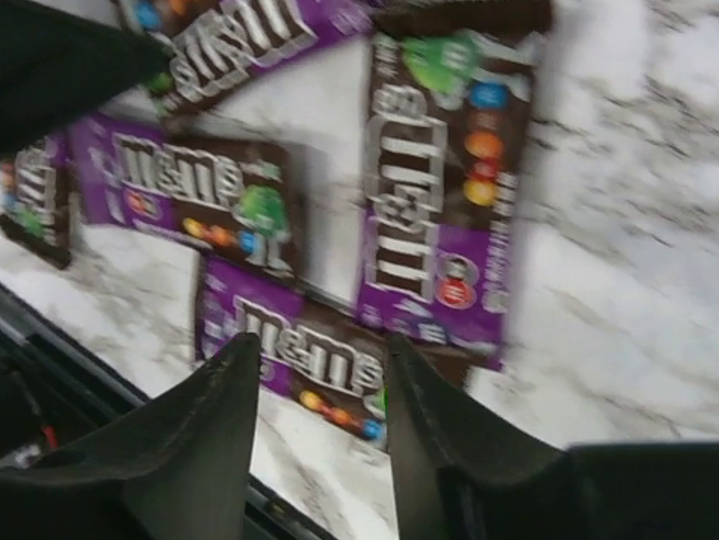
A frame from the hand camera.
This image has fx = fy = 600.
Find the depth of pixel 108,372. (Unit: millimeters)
about 378 mm
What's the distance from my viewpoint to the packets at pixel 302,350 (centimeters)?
about 25.1 cm
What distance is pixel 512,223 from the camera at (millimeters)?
about 195 mm
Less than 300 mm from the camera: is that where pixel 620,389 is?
yep
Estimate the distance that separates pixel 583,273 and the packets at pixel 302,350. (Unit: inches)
about 4.6 in
